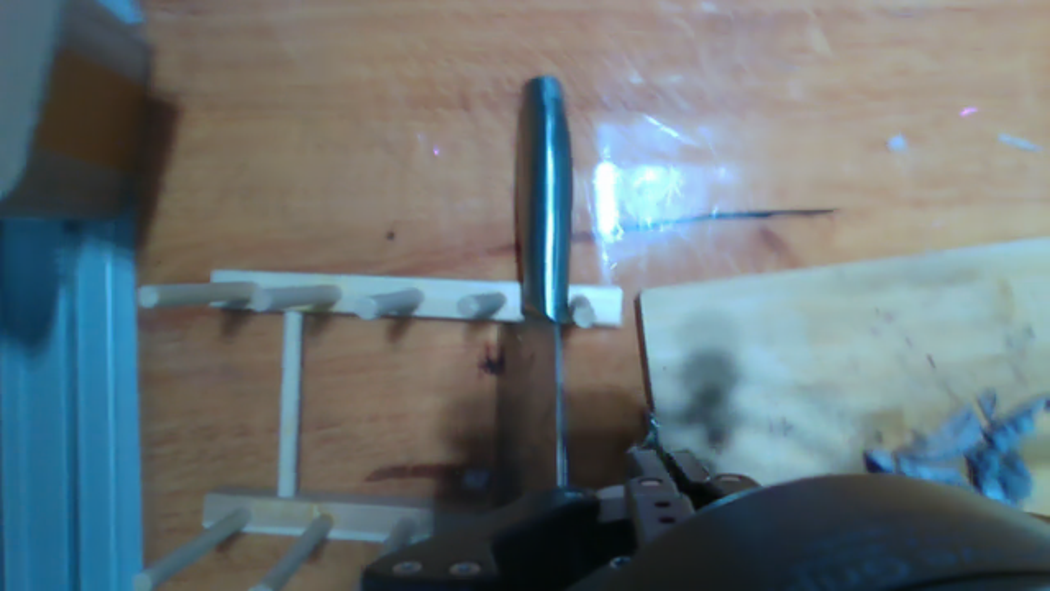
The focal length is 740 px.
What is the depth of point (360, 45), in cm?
39.8
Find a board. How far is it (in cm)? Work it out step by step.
Location: (811, 361)
Endpoints: (843, 265), (866, 447)
Apparent size = sqrt((866 - 843)^2 + (447 - 265)^2) = 183 px
True size ≈ 9.2 cm
Distance = focal length * true size / apparent size = 740 * 9.2 / 183 = 37.2 cm
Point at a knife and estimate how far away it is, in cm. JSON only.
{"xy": [530, 393], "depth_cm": 35.1}
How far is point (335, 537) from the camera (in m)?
0.389
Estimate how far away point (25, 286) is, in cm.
40.9
